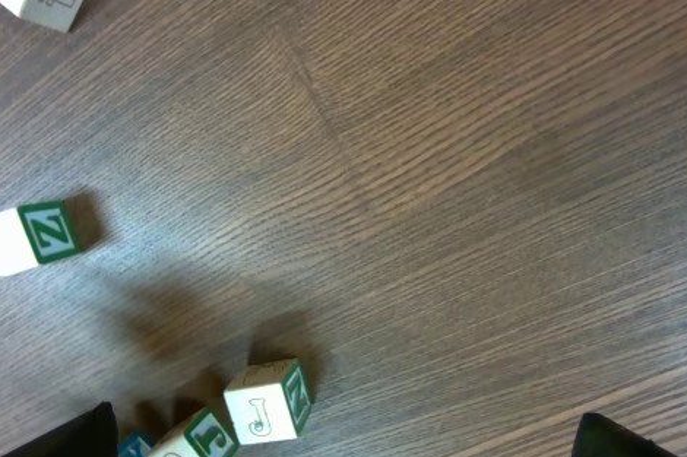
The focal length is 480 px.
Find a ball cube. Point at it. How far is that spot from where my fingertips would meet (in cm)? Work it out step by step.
Where the fingertips would meet: pixel (343, 435), depth ≈ 9.5 cm
Ball cube: pixel (25, 238), depth ≈ 22.4 cm
Ahead = object depth - fingertip depth = 22.4 - 9.5 = 12.9 cm
Right of the fingertips ≈ -15.2 cm
Down from the fingertips ≈ -4.6 cm
Total distance = √(ahead² + right² + down²) = √(12.9² + (-15.2)² + (-4.6)²) = 20.5 cm
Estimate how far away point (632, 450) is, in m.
0.076
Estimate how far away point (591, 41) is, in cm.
18.9
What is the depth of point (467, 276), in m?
0.218
